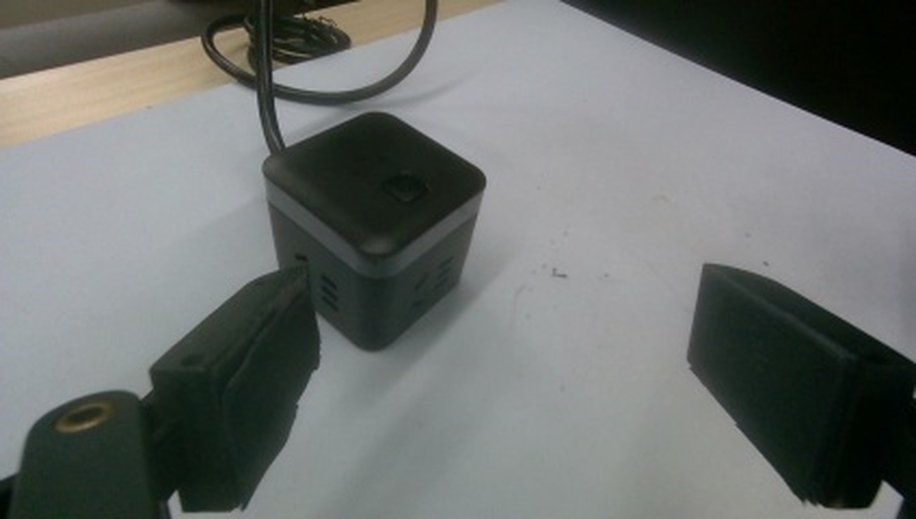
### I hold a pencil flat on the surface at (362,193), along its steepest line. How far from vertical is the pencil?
89°.

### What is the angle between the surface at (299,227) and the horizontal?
89°.

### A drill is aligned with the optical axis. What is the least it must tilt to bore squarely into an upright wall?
47°.

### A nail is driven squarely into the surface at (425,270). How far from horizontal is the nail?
0°.

